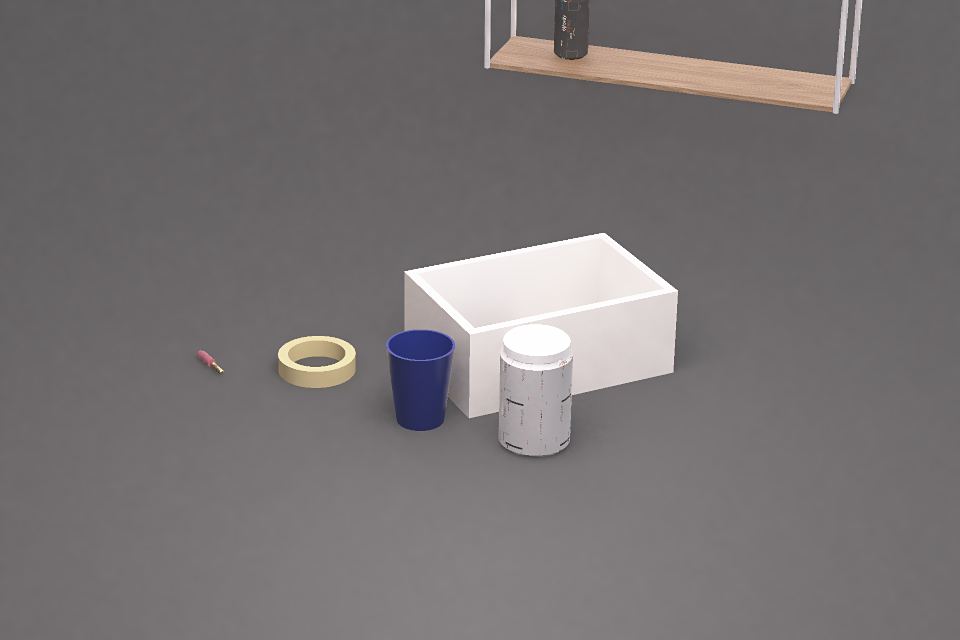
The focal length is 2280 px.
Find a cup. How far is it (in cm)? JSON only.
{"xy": [420, 377], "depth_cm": 282.8}
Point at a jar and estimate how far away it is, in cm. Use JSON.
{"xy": [535, 390], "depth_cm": 277.0}
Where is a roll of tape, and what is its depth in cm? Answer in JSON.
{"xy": [316, 373], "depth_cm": 296.3}
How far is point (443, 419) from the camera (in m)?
2.890
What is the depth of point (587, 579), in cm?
257.6
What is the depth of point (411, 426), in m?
2.872
